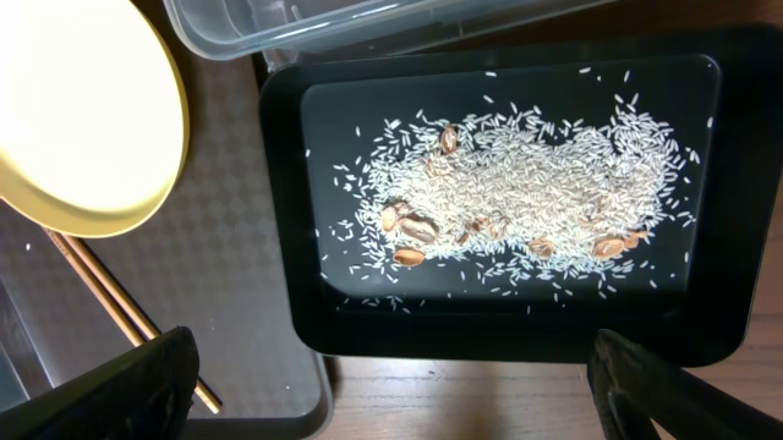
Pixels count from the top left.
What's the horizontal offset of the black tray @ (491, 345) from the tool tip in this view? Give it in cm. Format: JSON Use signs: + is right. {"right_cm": 7.0}
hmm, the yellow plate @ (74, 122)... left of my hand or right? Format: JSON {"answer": "left"}
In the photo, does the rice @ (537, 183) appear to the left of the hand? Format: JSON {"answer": false}
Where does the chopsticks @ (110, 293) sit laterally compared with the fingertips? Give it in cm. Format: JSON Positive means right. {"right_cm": -23.3}
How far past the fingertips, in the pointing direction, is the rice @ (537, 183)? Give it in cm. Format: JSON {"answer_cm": 16.3}
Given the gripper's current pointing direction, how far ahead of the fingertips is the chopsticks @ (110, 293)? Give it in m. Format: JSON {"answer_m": 0.199}
